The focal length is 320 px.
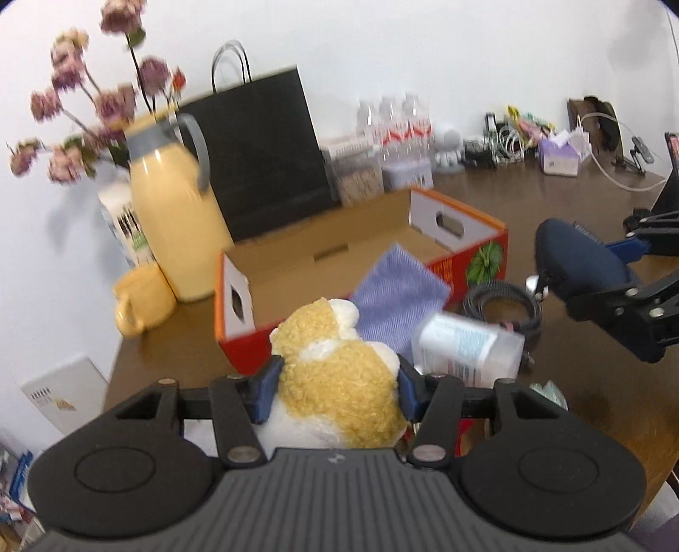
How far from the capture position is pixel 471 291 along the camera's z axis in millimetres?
318

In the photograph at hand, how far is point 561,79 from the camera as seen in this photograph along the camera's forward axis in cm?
79.8

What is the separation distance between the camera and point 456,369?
0.213 m

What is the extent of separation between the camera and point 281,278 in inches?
19.08

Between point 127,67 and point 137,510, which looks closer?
point 137,510

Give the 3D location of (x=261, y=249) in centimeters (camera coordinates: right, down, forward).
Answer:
(-11.6, -5.3, 47.4)

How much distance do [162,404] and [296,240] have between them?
1.384 ft

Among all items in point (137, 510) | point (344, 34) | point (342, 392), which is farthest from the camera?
point (344, 34)

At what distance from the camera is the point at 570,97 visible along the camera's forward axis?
0.848m

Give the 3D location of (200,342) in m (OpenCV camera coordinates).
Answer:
(-0.184, 0.079, 0.397)

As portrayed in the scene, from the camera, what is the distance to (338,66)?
621 millimetres

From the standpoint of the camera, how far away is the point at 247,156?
0.568m

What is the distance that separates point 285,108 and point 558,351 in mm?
587

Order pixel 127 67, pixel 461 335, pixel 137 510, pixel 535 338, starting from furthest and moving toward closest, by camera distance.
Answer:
pixel 127 67 > pixel 535 338 > pixel 461 335 > pixel 137 510

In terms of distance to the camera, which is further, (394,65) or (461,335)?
(394,65)

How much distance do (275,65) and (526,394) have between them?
0.752 meters

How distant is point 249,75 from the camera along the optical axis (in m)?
0.582

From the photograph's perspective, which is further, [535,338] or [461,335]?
[535,338]

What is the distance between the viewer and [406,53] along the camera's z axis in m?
0.646

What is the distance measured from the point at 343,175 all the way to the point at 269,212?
6.67 inches

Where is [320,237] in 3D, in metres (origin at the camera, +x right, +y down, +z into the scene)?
(-0.026, -0.072, 0.497)

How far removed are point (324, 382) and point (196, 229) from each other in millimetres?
419

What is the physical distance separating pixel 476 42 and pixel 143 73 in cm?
87.8
